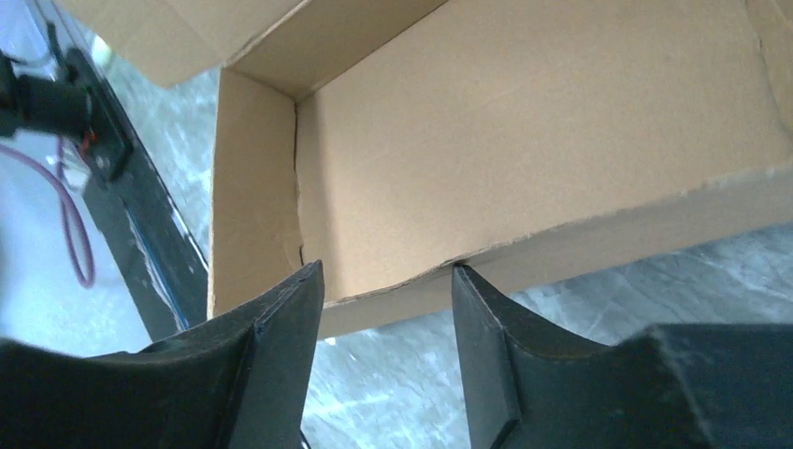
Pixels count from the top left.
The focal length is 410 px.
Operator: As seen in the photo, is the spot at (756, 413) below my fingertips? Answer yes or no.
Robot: Yes
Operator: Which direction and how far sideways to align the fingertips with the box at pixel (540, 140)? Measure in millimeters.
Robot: Right by 75 millimeters
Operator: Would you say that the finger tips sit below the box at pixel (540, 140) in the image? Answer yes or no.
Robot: Yes
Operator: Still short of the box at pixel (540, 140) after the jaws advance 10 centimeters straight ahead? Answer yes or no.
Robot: No
